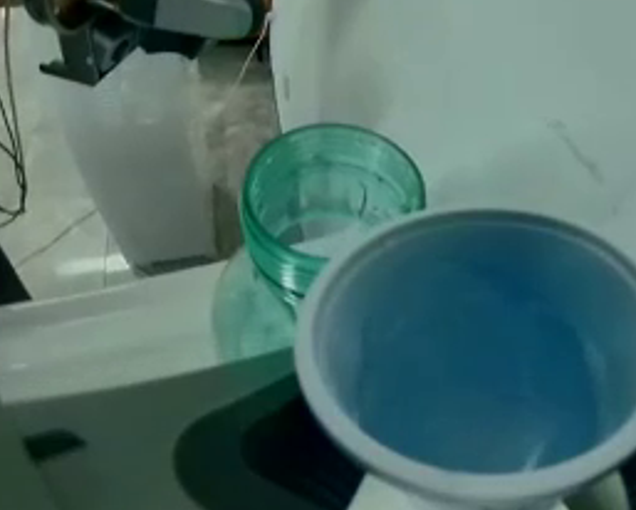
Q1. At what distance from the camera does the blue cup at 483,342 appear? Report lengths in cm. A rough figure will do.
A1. 10 centimetres.

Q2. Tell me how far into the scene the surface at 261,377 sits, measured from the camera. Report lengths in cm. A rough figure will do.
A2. 8 centimetres.

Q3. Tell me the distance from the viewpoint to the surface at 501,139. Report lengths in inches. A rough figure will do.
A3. 8 inches.

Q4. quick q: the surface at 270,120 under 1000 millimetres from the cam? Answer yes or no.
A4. No.

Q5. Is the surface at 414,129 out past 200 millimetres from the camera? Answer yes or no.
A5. Yes.

